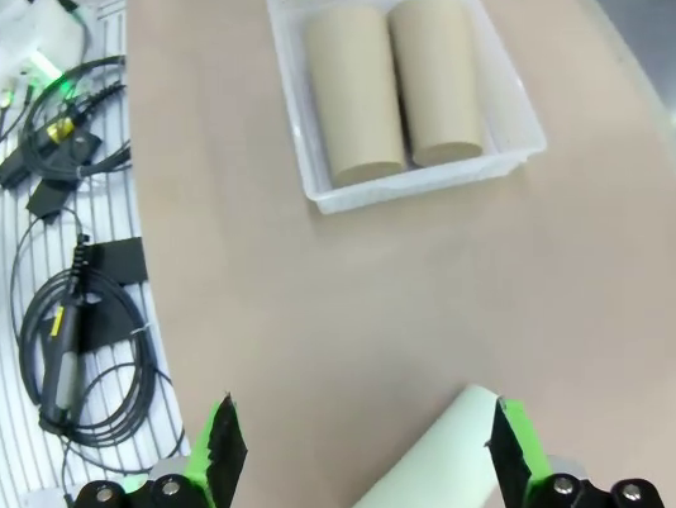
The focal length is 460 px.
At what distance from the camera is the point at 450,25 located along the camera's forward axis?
1.254ft

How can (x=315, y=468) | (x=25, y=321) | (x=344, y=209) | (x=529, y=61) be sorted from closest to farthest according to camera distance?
1. (x=315, y=468)
2. (x=344, y=209)
3. (x=529, y=61)
4. (x=25, y=321)

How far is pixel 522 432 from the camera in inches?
4.47

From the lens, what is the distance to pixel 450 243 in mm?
417

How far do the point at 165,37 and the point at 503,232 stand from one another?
450mm

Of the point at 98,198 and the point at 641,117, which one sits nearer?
the point at 641,117

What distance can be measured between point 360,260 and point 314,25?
0.721 feet

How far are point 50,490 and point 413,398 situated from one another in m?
0.513

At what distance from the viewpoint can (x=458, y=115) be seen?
1.228ft

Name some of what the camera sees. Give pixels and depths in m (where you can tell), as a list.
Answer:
- basket (513, 119): 0.402 m
- mint cup (431, 478)

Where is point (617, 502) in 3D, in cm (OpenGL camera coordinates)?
(6.2, -5.5, -7.9)

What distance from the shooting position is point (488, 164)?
380 mm

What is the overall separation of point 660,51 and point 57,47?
6.964 feet

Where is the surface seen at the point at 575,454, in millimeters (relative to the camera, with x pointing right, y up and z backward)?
(220, -186, -361)

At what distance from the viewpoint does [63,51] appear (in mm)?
616

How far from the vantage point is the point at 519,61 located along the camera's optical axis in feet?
1.546

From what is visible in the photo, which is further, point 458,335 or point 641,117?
point 641,117

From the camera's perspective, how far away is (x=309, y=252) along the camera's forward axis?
419mm
